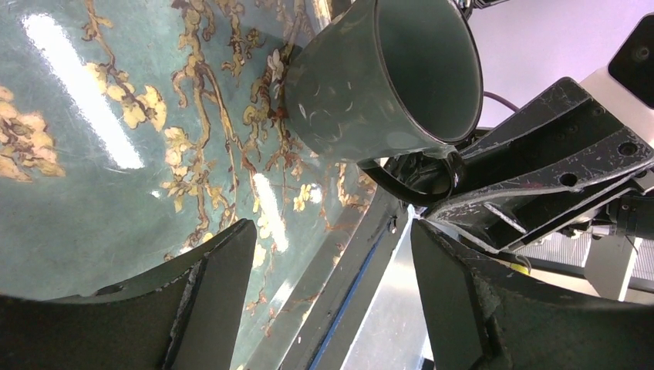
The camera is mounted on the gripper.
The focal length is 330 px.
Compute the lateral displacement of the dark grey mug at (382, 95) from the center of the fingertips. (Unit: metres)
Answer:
I'd say 0.022 metres to the right.
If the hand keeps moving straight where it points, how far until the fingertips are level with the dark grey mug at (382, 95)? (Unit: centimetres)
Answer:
The dark grey mug at (382, 95): 4.5 centimetres.
